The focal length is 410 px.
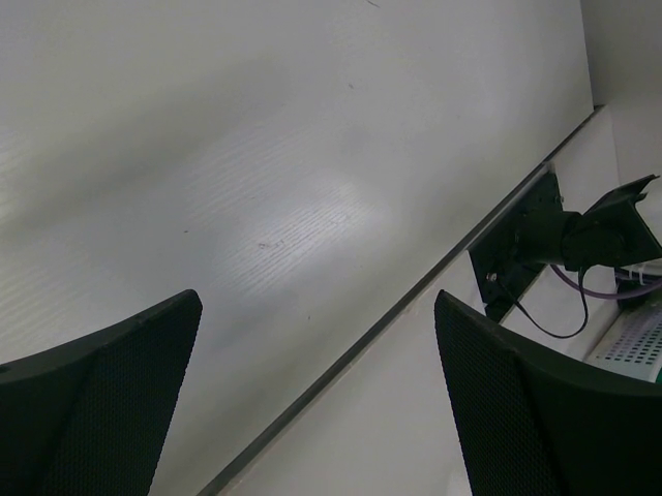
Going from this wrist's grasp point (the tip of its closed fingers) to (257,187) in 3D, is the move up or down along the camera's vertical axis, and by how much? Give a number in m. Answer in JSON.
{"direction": "up", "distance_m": 0.062}

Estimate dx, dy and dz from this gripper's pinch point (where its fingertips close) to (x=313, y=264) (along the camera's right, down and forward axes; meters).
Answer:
(-0.008, -0.007, 0.175)

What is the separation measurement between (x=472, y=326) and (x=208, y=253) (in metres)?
0.20

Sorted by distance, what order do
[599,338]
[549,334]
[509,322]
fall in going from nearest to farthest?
[509,322] < [549,334] < [599,338]

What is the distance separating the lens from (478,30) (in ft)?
1.35

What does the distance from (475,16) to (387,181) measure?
0.21 meters

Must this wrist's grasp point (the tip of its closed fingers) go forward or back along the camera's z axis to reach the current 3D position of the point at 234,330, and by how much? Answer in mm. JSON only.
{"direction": "forward", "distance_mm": 141}

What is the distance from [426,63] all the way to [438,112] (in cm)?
4.5

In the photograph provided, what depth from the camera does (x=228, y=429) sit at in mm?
297

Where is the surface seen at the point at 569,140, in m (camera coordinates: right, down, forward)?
(0.327, -0.154, 0.552)

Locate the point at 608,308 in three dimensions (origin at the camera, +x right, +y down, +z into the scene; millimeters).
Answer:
(498, 102, 721)

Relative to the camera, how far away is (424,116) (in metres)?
0.38

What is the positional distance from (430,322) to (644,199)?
22.4 centimetres

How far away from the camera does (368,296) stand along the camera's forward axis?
365 mm

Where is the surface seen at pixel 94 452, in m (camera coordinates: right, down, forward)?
(-0.050, 0.043, 0.086)

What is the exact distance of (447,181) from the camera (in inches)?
16.16

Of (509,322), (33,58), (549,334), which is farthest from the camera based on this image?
(549,334)

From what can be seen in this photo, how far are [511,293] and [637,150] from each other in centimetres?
34.6

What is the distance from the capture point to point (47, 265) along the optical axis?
21.9 cm

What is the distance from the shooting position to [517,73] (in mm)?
464

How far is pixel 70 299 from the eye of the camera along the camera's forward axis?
0.23m

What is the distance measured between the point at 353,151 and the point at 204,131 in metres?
0.12

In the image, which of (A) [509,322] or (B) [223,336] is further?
(A) [509,322]

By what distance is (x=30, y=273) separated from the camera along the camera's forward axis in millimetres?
215

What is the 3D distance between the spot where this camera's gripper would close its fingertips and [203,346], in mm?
159

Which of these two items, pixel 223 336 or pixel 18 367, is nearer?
pixel 18 367

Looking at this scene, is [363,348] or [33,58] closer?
[33,58]
